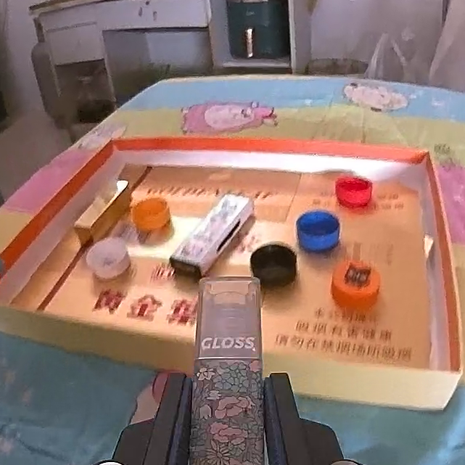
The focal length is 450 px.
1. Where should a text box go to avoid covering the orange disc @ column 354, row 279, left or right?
left
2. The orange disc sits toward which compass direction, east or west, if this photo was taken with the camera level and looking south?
west
